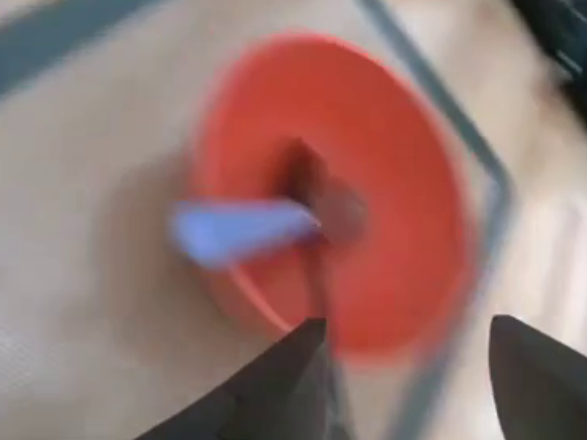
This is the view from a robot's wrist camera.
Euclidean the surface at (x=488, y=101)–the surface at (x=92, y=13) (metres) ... 0.326
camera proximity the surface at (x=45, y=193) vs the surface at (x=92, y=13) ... surface at (x=45, y=193)
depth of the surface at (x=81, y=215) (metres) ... 0.232
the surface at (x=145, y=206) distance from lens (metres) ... 0.248
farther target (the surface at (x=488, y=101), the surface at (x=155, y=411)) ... surface at (x=488, y=101)
